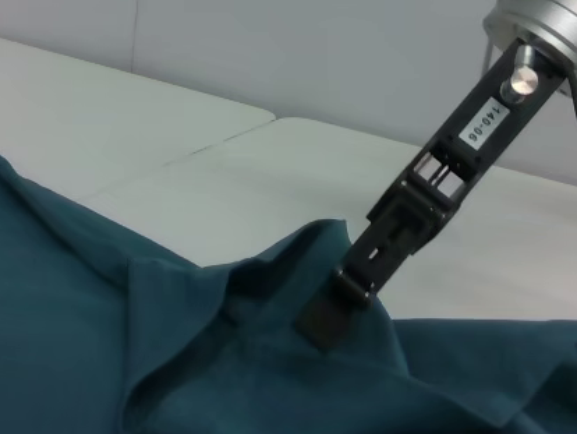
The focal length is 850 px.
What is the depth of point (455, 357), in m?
0.405
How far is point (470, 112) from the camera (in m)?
0.388
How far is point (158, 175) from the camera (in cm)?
64.8
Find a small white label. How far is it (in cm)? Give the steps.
Position in the image: (492, 112)
Edges: (466, 144), (501, 103)
Span in the image = √((501 − 466)² + (144 − 103)²) = 54 px
Actual span ≈ 2.4 cm
Distance from the camera = focal length × actual span ÷ span in the image = 850 × 2.4 ÷ 54 = 37.8 cm
